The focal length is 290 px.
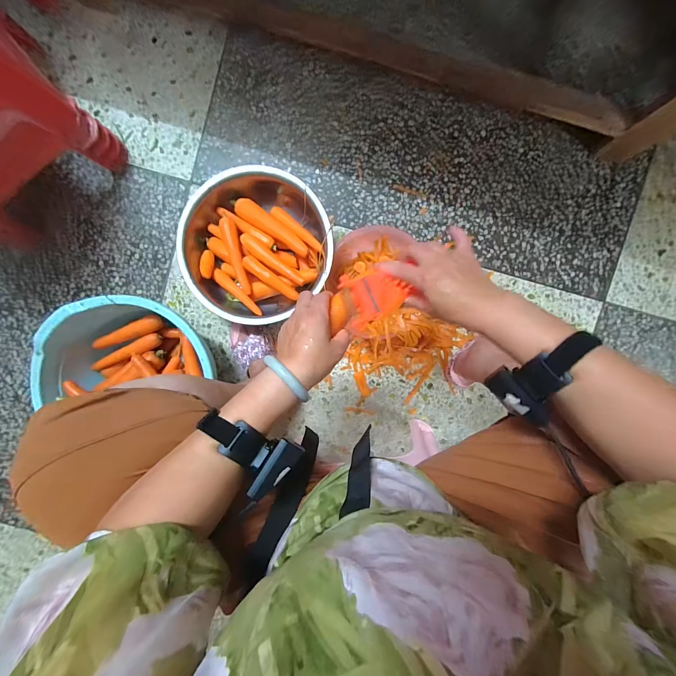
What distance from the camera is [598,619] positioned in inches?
6.08

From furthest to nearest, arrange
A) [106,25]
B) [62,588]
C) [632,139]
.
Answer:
[106,25]
[632,139]
[62,588]

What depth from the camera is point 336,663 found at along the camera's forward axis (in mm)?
163

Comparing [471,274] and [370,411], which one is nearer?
[471,274]

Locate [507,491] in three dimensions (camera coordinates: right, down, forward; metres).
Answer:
(0.212, 0.192, 0.364)

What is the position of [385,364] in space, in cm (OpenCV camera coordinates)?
(12.4, 6.8, 75.6)

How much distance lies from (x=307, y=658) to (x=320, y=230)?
26.11 inches

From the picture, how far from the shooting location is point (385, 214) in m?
0.745

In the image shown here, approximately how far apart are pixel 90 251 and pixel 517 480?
1.017 meters

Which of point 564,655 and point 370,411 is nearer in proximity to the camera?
point 564,655

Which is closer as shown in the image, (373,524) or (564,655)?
(564,655)

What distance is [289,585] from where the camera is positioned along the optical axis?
0.190 m

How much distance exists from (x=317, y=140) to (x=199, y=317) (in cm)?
54.2

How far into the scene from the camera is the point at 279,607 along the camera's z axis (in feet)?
0.585

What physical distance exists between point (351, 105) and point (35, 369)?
3.061 ft

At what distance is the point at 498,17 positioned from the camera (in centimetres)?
73.4

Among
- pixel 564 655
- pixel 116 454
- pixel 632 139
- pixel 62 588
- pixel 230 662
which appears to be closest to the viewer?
pixel 564 655

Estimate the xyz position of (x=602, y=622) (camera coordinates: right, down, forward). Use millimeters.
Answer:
(139, 149, 153)

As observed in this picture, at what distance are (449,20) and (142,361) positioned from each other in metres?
1.111

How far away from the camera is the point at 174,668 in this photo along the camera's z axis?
0.171m

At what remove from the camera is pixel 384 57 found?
2.189ft

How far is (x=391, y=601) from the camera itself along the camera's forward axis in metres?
0.172

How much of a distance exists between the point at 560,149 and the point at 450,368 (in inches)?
24.32
